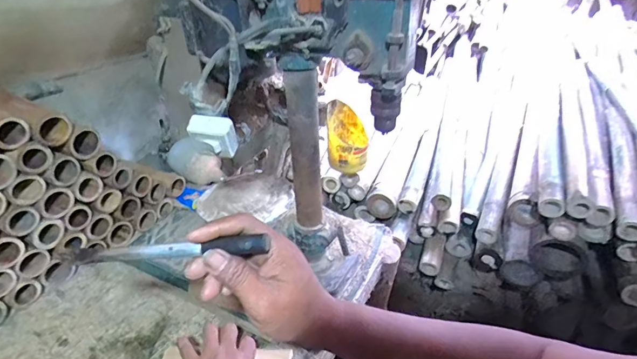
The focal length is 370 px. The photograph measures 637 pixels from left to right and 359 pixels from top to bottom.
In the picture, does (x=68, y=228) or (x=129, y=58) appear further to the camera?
(x=129, y=58)

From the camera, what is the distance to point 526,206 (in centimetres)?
83.4

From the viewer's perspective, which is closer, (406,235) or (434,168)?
(406,235)

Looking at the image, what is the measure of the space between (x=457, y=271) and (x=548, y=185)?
1.174 ft

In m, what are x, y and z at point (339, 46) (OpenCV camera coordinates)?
(0.026, -0.161, 0.451)

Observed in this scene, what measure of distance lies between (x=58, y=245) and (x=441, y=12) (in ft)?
6.722

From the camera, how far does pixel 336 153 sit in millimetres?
827

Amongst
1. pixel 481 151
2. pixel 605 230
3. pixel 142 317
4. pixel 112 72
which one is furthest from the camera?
pixel 481 151

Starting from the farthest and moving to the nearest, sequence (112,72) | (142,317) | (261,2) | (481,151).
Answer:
(481,151) > (112,72) > (142,317) > (261,2)

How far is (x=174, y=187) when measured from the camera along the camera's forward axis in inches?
36.23

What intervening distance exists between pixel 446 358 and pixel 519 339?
86mm

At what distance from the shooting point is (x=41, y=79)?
2.543 ft

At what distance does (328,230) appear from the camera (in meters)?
0.658

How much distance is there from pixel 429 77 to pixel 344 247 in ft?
5.098

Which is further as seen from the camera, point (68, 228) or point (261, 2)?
point (68, 228)

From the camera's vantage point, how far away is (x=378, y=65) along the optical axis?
0.442m

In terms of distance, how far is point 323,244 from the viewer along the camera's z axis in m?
0.659

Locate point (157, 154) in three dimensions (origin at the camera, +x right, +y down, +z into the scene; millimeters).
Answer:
(-441, -69, 1038)

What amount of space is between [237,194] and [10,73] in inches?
19.40

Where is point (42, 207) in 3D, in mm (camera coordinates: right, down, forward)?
(-468, 48, 645)

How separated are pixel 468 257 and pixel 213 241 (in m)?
0.811

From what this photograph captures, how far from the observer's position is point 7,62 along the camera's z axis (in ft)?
2.343

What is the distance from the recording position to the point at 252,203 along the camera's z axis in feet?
2.284
